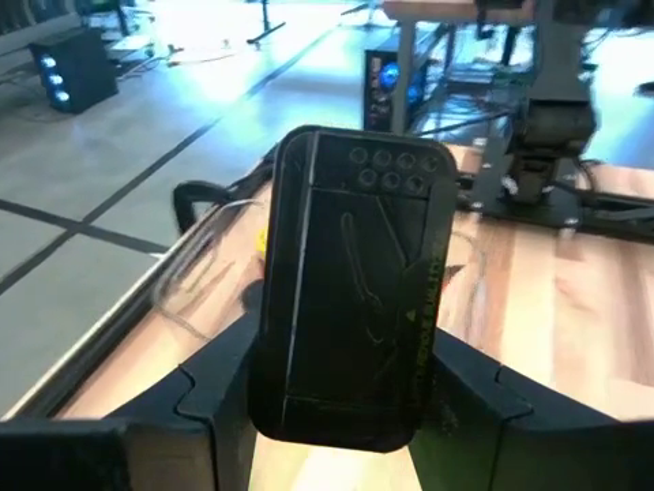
<question>How far off is the dark green packet at x=352, y=278 from whoever took this picture (m)?</question>
<answer>The depth at the dark green packet at x=352, y=278 is 0.077 m.</answer>
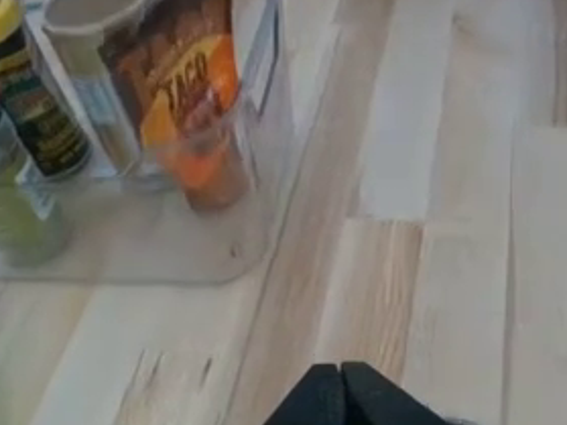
<question>How far off is the orange taco packet at x=192, y=94 from whoever took this picture (m)?</question>
<answer>The depth at the orange taco packet at x=192, y=94 is 0.351 m.</answer>
